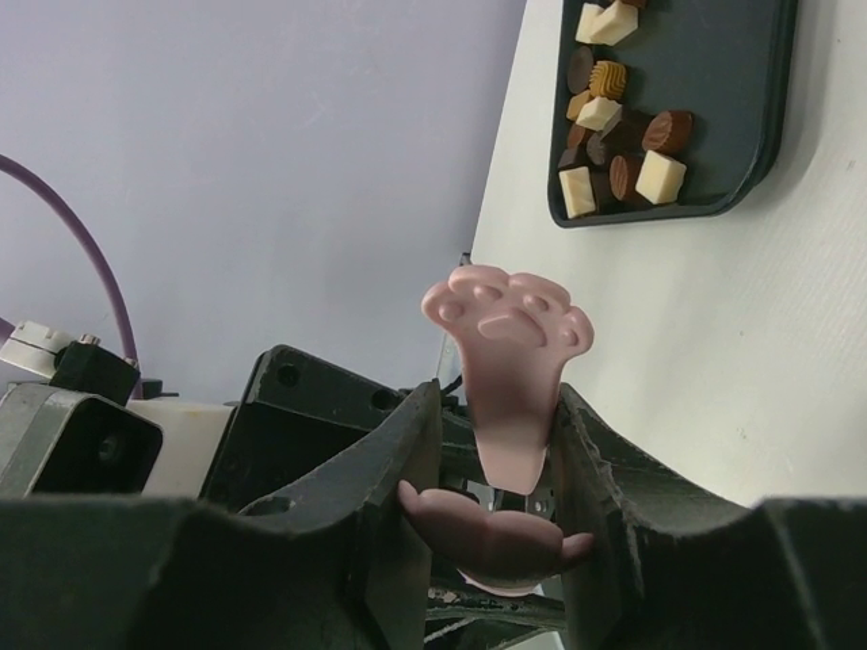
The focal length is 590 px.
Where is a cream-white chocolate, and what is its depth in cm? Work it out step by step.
Position in the image: (661, 172)
Endpoints: (652, 202), (667, 157)
Size in the image = √((667 - 652)² + (202 - 157)²) = 47 px
Physical size ≈ 2.7 cm
Depth = focal length × physical size / size in the image = 590 × 2.7 / 47 = 33.9 cm
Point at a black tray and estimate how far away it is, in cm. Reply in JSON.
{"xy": [705, 54], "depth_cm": 34.3}
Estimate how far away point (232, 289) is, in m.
0.73
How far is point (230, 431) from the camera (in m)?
0.19
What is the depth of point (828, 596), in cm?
3.0
